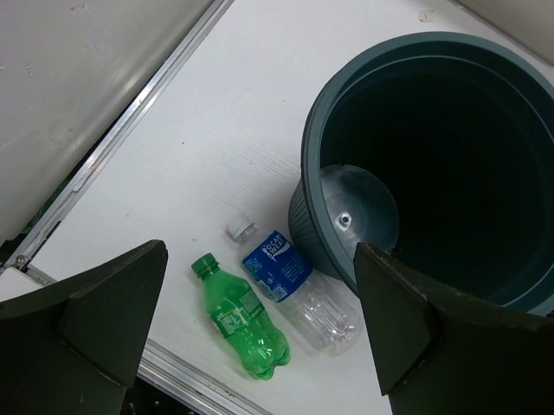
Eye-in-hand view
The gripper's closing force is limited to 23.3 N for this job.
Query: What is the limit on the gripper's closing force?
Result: The closing force is limited to 23.3 N.
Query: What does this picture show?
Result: Seen from above between two dark gripper fingers, a green bottle and a clear bottle with a blue label lie on a white surface beside a large dark bin with a clear round object inside.
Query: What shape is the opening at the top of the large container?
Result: The opening is round.
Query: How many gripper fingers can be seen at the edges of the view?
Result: Two fingers
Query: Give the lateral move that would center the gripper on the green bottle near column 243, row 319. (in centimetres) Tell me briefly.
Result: Around 2.6 centimetres left.
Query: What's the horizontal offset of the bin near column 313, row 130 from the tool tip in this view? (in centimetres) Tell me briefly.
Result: Approximately 3.4 centimetres right.
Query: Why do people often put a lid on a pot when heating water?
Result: A lid keeps the heat in, so the water boils faster.
